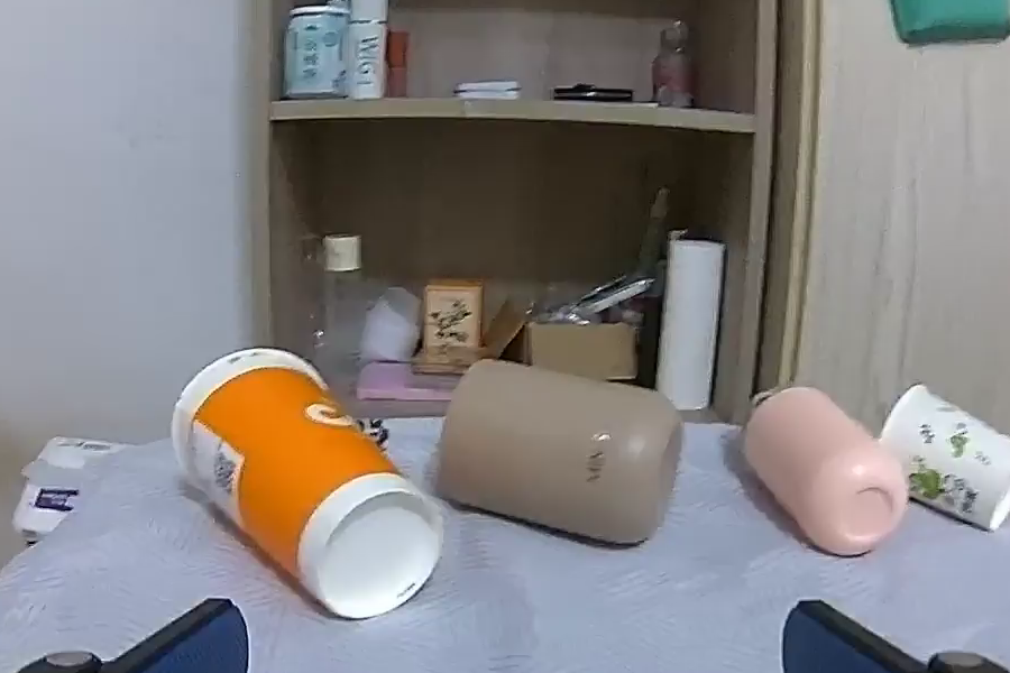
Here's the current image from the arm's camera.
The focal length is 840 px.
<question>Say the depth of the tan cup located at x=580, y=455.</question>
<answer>around 37.6 cm</answer>
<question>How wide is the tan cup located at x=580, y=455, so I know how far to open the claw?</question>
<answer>around 7.2 cm</answer>
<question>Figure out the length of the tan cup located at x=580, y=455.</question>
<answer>around 11.1 cm</answer>
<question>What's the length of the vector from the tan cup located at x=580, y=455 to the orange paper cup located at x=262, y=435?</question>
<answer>around 14.1 cm</answer>
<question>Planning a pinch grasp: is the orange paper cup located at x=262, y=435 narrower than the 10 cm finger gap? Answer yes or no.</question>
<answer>yes</answer>
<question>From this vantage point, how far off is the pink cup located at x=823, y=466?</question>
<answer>around 38.4 cm</answer>
